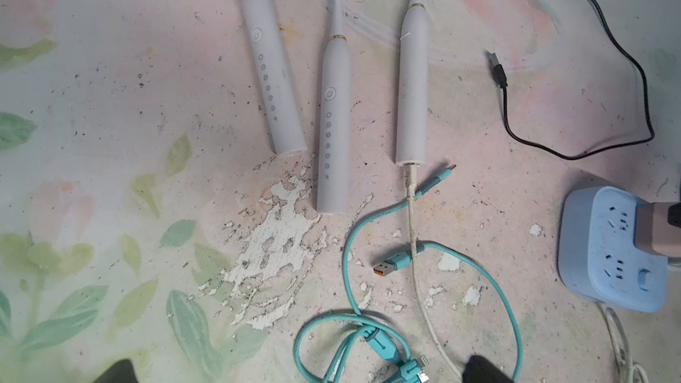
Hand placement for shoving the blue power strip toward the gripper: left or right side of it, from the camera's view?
right
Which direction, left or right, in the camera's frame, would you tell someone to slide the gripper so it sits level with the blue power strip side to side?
right
